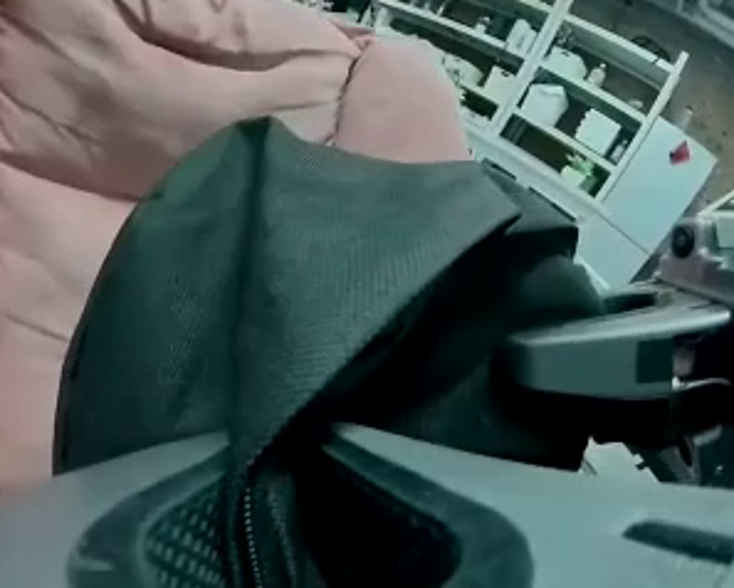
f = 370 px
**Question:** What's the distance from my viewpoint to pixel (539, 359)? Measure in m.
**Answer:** 0.153 metres.

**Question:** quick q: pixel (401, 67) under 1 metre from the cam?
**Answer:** Yep.

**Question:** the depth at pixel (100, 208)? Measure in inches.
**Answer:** 10.3 inches.

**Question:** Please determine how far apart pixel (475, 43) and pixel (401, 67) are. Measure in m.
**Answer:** 3.344 metres.

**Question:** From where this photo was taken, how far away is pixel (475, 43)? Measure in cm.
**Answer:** 295.7 centimetres.

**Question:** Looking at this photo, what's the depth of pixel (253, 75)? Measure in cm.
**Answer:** 30.0 centimetres.

